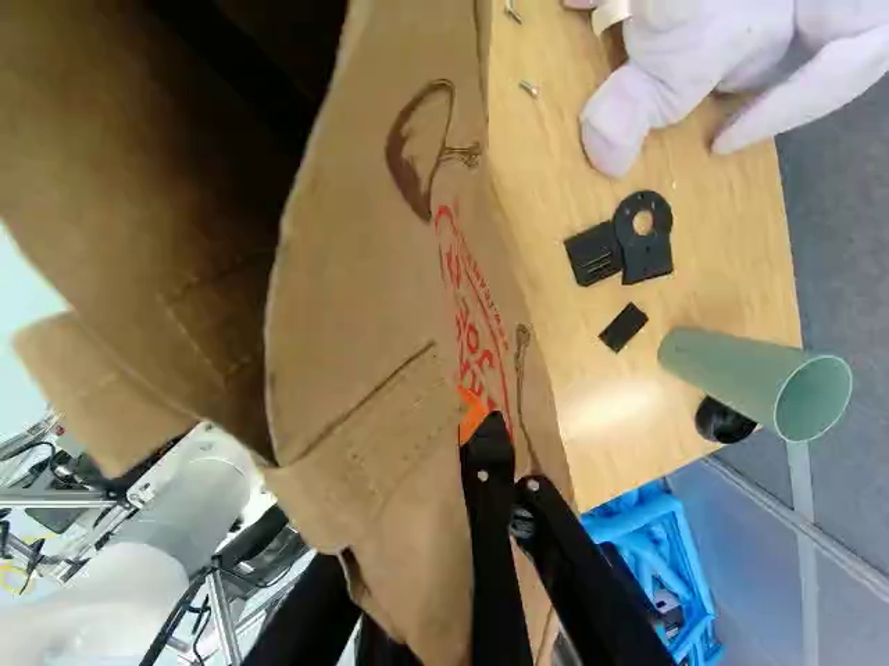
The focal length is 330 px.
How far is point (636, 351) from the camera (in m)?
0.448
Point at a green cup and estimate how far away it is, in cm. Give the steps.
Location: (795, 391)
Opposite edges: (746, 415), (760, 342)
Apparent span = sqrt((760 - 746)^2 + (415 - 342)^2) = 74 px
Real span: about 7.8 cm
Depth = focal length * real span / apparent span = 330 * 7.8 / 74 = 34.8 cm
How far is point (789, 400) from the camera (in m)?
0.349
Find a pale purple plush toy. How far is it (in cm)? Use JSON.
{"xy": [692, 49], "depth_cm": 26.5}
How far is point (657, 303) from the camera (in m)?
0.438
